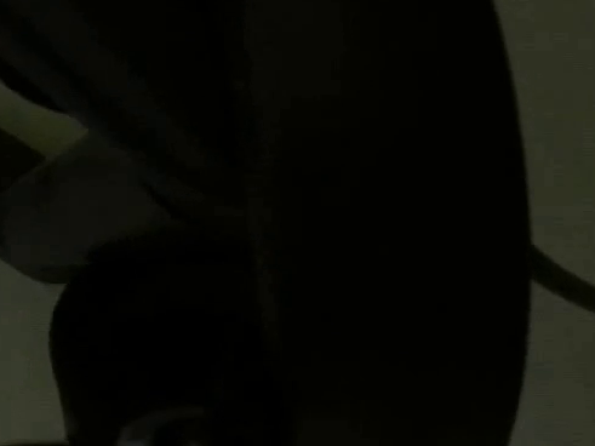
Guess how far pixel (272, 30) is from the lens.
approximately 0.128 metres

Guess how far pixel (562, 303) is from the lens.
approximately 0.453 metres

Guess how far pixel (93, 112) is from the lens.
approximately 0.150 metres

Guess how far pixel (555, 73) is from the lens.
approximately 0.484 metres

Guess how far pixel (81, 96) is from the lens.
approximately 0.148 metres

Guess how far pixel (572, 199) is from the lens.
approximately 0.471 metres

